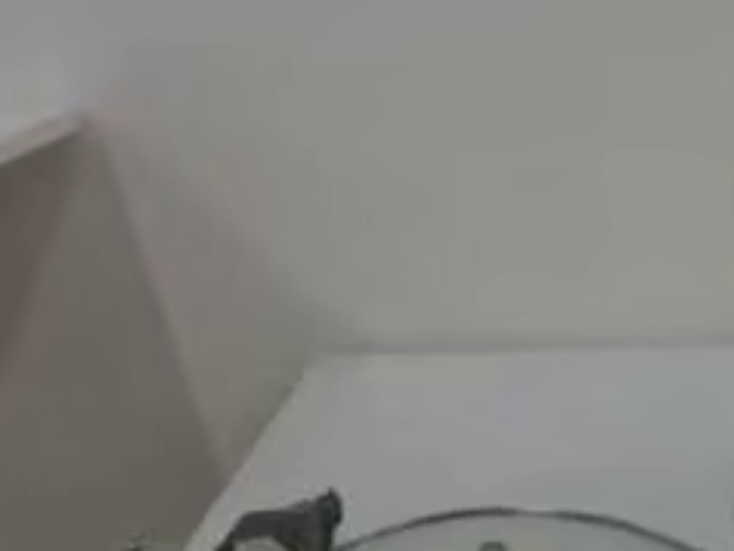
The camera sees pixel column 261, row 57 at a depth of 77 centimeters.
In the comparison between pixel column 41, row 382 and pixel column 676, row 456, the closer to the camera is pixel column 676, row 456.
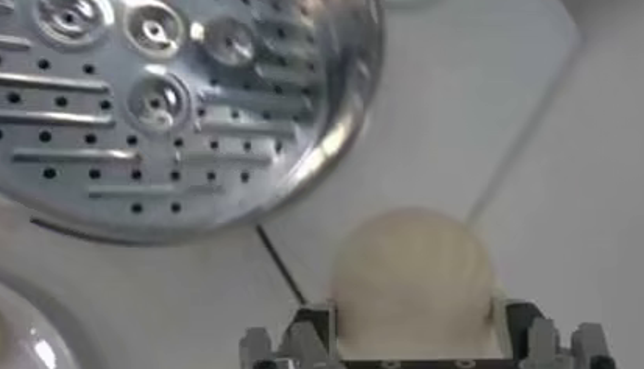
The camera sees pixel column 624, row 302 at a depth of 74 centimeters.
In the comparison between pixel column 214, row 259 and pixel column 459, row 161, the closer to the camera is pixel column 214, row 259.
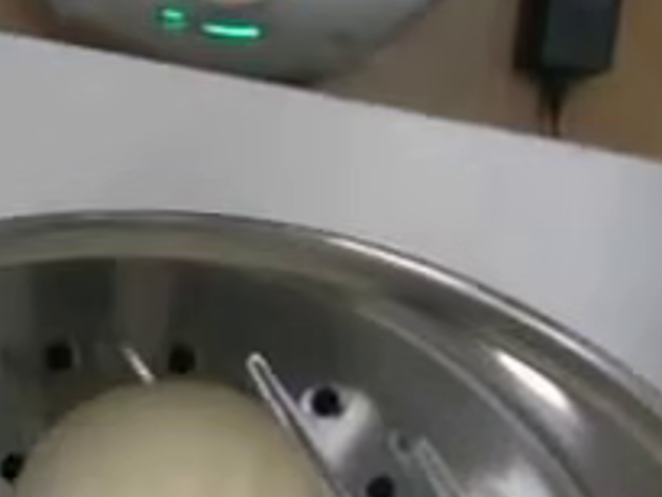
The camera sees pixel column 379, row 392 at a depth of 25 centimeters.
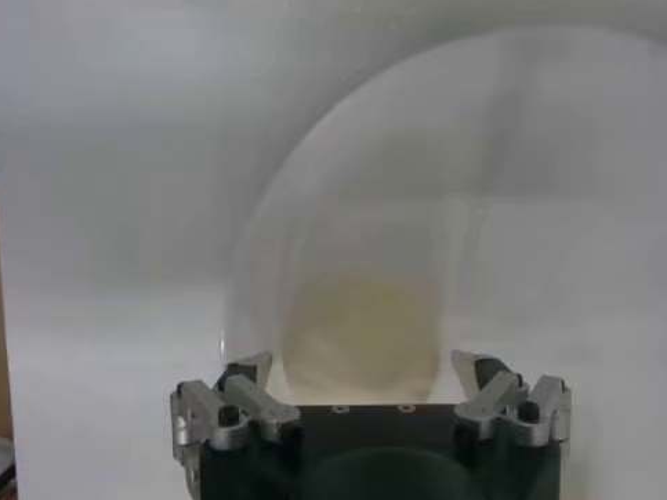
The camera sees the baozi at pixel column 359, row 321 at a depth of 23 centimeters.
